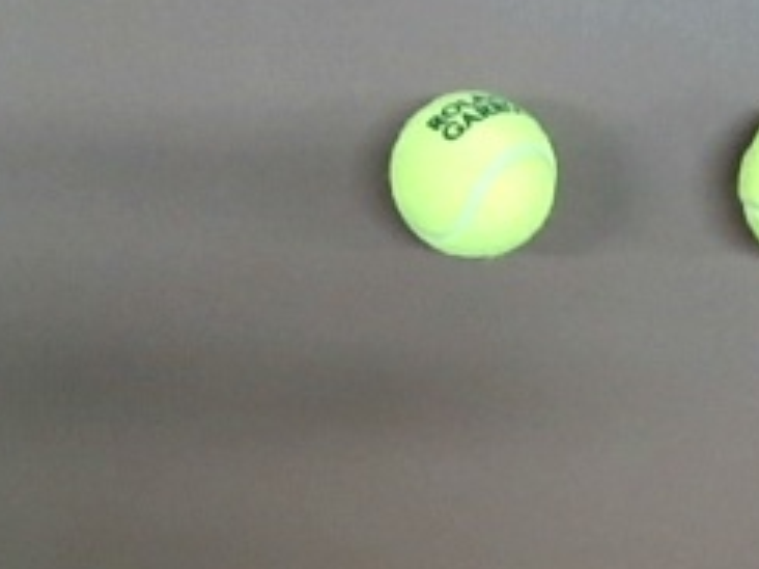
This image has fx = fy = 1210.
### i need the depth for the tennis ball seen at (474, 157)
Approximately 46.5 cm

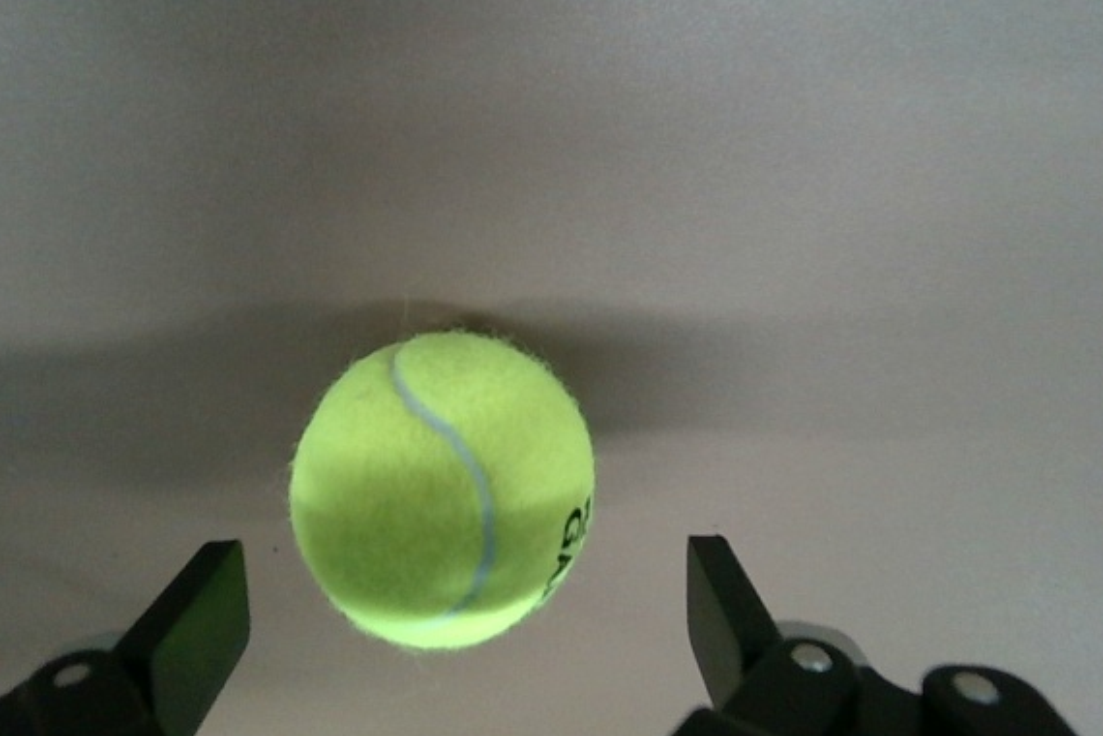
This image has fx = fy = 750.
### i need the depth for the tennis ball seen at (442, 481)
Approximately 14.1 cm

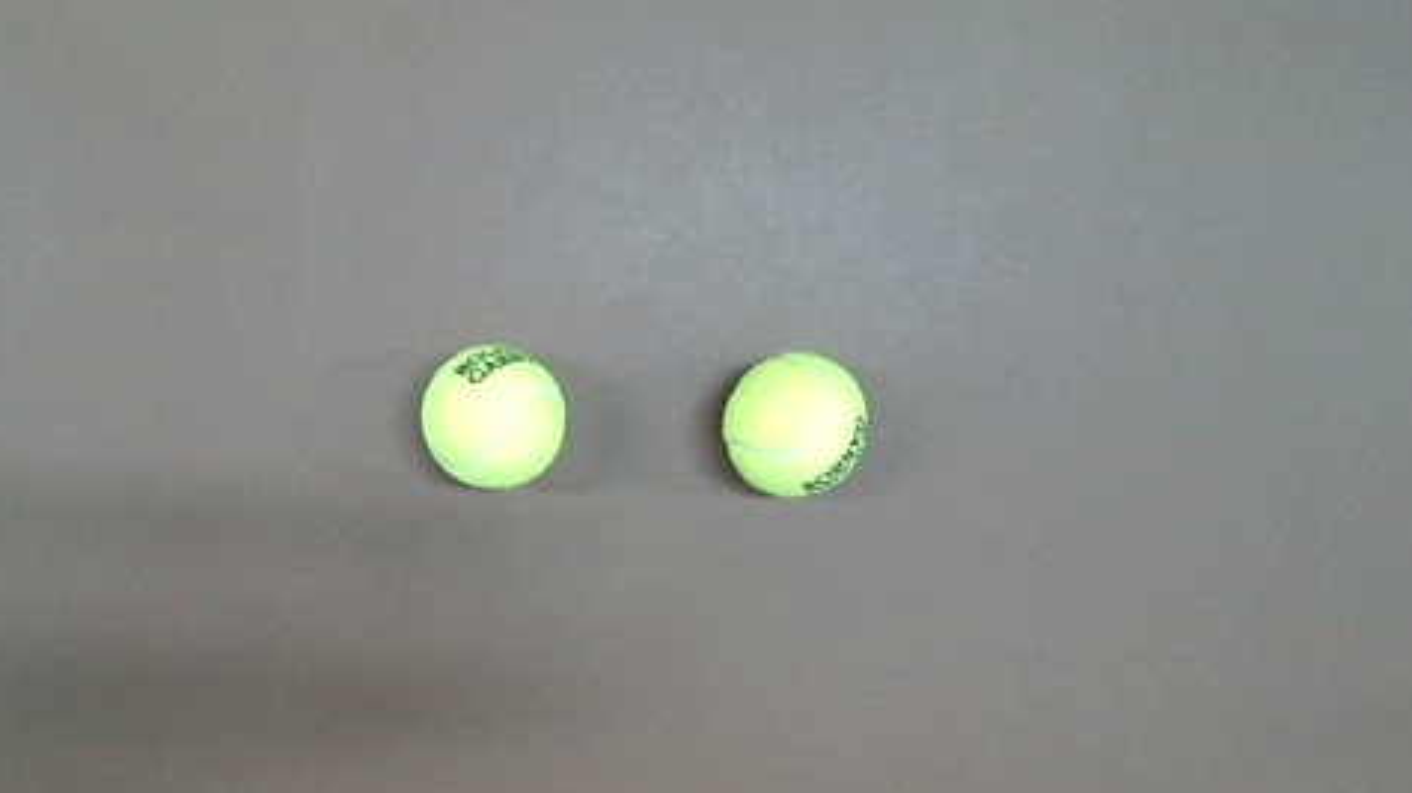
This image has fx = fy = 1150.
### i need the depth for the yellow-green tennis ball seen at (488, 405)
Approximately 51.7 cm

